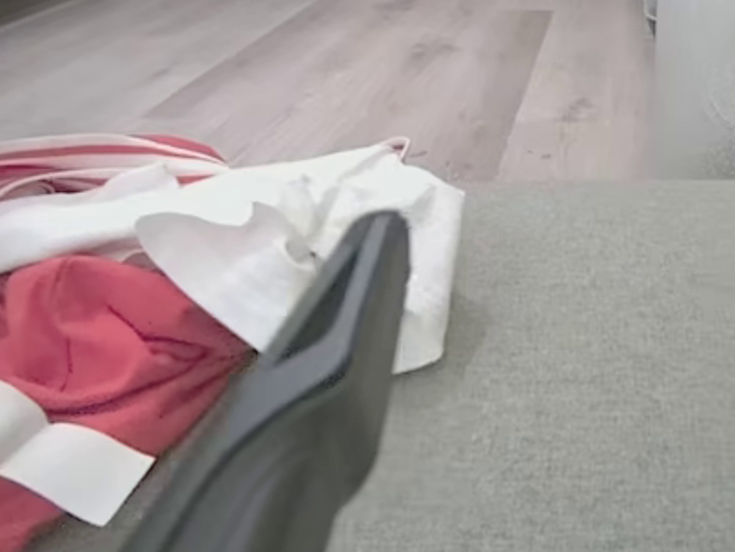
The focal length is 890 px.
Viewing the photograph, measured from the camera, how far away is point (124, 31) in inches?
96.02

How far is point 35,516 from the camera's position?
277 millimetres

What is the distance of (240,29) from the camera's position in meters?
2.400

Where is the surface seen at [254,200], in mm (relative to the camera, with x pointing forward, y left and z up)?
(303, 35, 25)

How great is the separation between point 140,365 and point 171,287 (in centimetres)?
2.7

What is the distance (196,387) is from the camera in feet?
1.065

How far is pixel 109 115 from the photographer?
1.845 m

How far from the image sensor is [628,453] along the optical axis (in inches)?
10.56

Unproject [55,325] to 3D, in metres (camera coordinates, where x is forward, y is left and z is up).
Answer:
(0.323, 0.099, -0.015)

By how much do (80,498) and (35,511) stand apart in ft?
0.045

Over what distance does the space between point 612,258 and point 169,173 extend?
0.182 m

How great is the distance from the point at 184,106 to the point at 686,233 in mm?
1597

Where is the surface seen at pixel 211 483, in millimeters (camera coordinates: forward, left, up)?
(76, 11, -16)

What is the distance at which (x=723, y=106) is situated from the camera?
2.172ft

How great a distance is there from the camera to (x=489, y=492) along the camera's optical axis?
26.8 centimetres

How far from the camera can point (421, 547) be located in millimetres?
256
